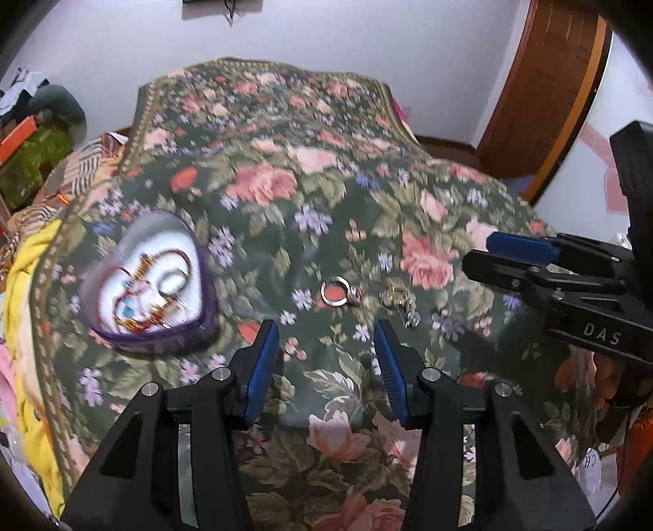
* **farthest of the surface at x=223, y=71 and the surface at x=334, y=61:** the surface at x=334, y=61
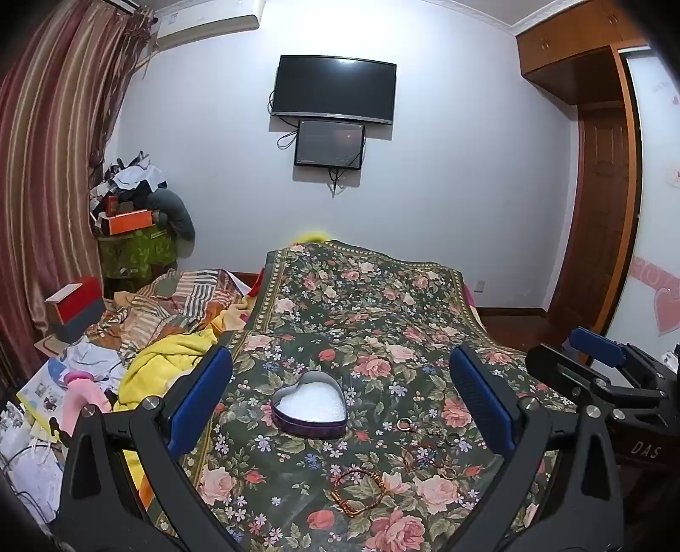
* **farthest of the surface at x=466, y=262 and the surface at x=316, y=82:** the surface at x=466, y=262
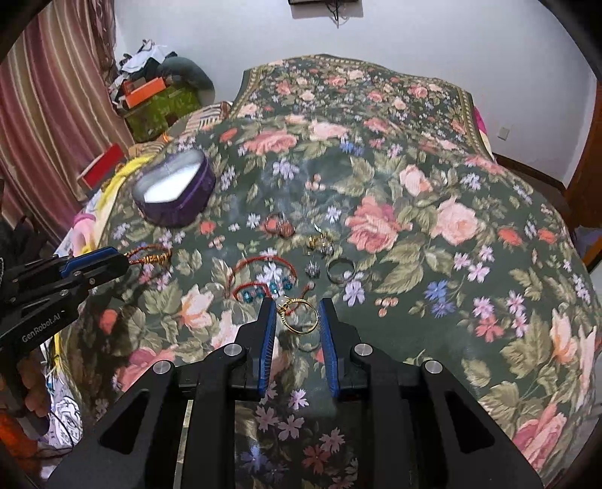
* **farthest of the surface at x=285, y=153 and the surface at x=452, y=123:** the surface at x=452, y=123
